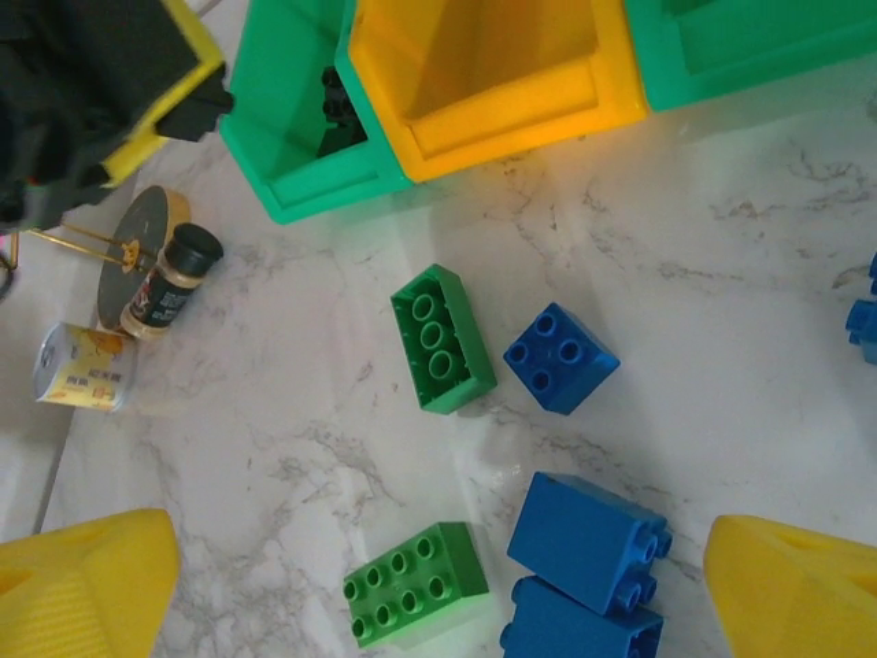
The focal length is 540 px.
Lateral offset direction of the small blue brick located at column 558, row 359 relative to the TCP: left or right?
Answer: Right.
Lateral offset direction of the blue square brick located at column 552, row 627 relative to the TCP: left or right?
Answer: Right.
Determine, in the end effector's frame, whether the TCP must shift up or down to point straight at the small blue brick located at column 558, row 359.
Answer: Down.
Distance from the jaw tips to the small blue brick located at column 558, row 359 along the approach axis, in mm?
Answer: Roughly 115 millimetres.
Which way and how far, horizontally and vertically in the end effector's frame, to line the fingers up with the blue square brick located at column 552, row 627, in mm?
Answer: 36 millimetres to the right, 86 millimetres down.
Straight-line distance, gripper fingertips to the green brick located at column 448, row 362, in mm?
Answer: Roughly 158 millimetres.
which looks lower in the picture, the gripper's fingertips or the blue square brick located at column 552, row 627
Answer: The blue square brick located at column 552, row 627.
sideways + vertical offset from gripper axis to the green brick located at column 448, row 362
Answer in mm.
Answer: 3 millimetres to the right, 44 millimetres down.
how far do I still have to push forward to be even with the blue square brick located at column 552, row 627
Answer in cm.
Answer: Roughly 4.8 centimetres.
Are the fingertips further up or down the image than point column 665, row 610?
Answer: Up.
